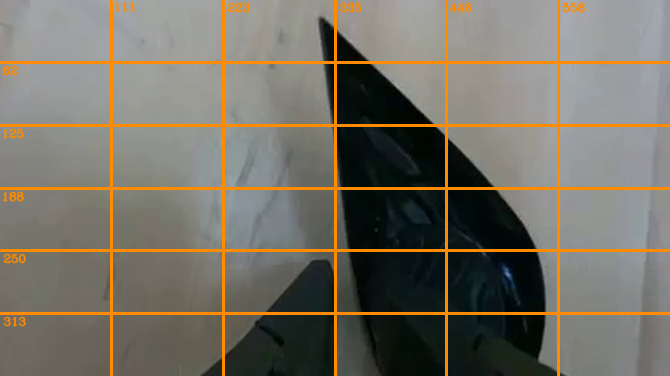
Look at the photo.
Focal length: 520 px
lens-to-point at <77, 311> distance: 99 mm
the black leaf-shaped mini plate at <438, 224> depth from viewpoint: 118 mm
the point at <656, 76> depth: 166 mm
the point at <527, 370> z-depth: 64 mm
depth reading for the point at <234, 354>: 66 mm
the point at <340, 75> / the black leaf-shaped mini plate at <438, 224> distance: 40 mm
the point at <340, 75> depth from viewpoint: 114 mm
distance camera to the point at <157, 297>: 105 mm
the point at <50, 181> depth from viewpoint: 99 mm
